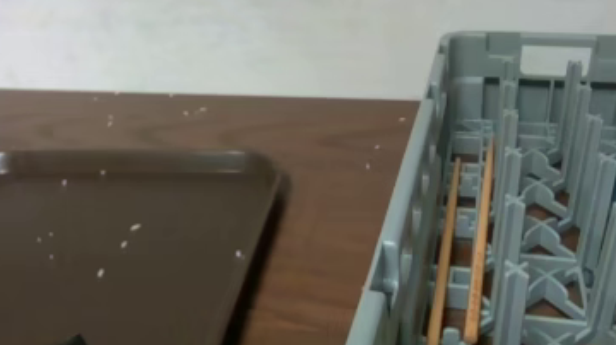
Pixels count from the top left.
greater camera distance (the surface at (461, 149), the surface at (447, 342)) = the surface at (461, 149)
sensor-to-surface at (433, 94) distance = 39 cm
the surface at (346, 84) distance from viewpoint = 62 cm
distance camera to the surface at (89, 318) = 36 cm
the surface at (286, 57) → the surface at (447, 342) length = 41 cm
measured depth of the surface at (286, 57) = 62 cm
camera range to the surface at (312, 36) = 60 cm
